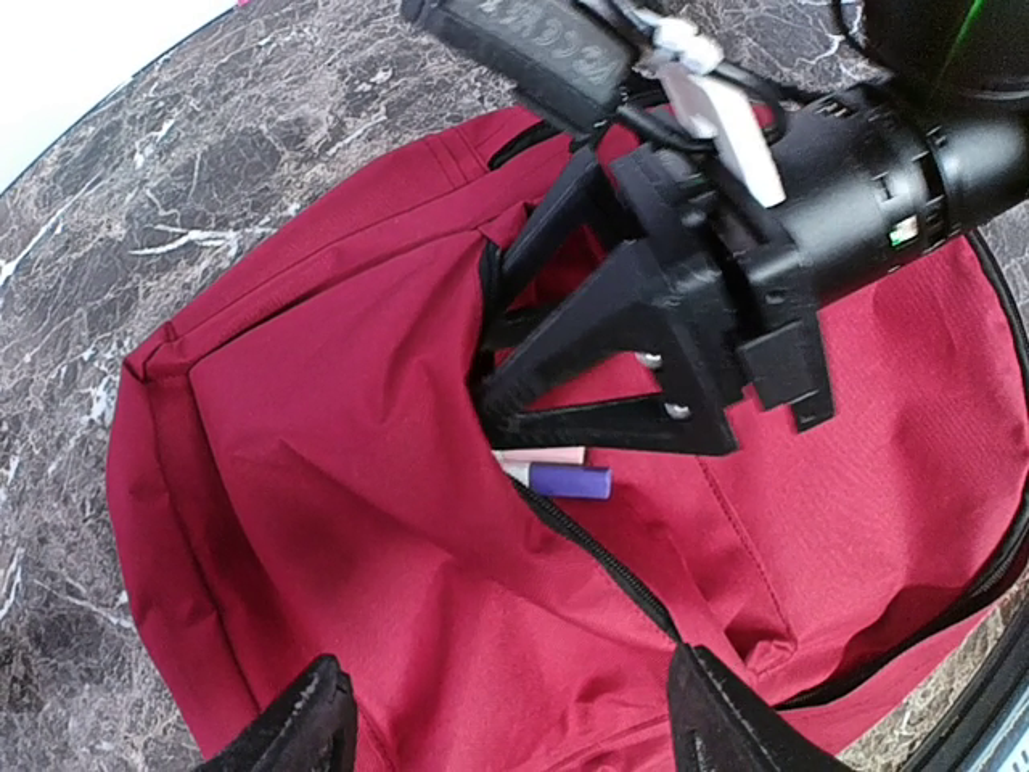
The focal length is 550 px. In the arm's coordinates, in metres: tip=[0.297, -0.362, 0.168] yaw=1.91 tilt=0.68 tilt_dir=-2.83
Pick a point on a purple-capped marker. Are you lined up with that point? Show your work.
Purple-capped marker: at (571, 481)
Going straight down, the gripper lands at: (507, 606)
Gap right in the image ≈ 0.024 m
Gap up in the image ≈ 0.046 m
Image right, in the arm's axes = (cos(yaw), sin(yaw)) = (cos(1.91), sin(1.91)) = (-0.333, 0.943)
Image up, in the arm's axes = (-sin(yaw), cos(yaw)) = (-0.943, -0.333)
Move = gap right * image right + gap up * image up = 0.024 * (-0.333, 0.943) + 0.046 * (-0.943, -0.333) = (-0.051, 0.007) m
Target = tip + move = (0.297, -0.362) + (-0.051, 0.007) = (0.246, -0.355) m
Length of the move = sqrt((-0.051)^2 + 0.007^2) = 0.051 m
Lined up (within 0.02 m)? 0.051 >= 0.02, so no
